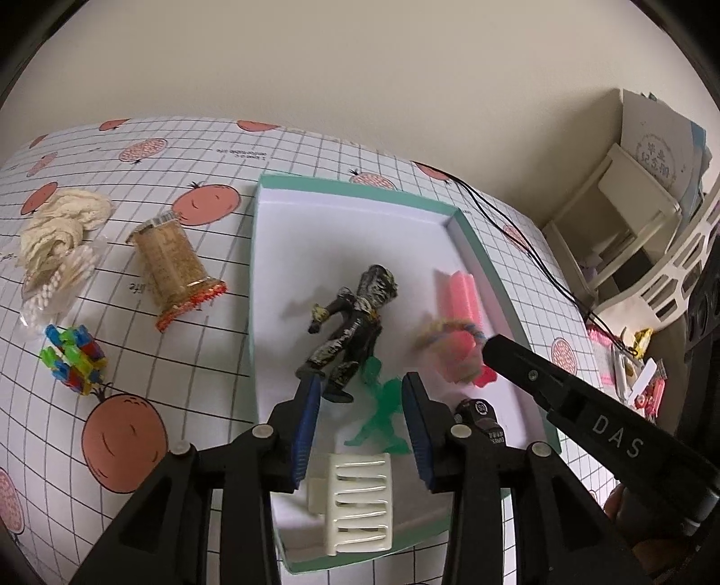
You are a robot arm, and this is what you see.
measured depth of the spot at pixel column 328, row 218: 26.0 cm
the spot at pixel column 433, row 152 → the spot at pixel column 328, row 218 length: 32.0 cm
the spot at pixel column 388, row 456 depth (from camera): 11.9 cm
